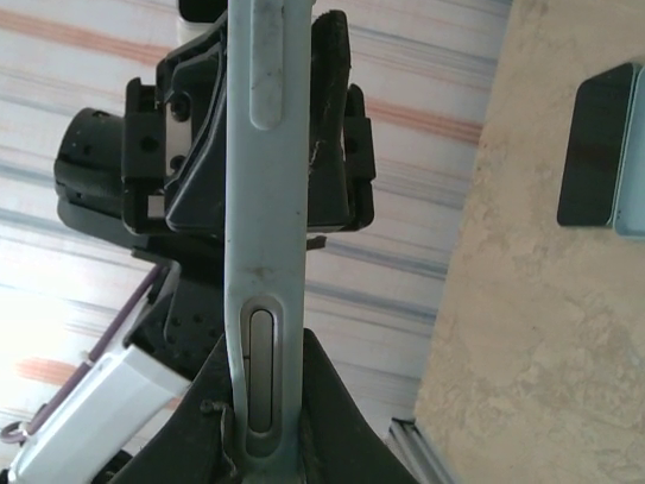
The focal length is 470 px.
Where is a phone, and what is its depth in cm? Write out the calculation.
Pixel: (604, 96)
Edges: (581, 226), (609, 70)
Apparent size = √((609 - 581)² + (226 - 70)²) = 158 px
Real size ≈ 14.6 cm
Depth = focal length × real size / apparent size = 470 × 14.6 / 158 = 43.4 cm
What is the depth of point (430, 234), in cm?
74.3
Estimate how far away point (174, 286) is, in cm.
29.2
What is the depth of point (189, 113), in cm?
17.6
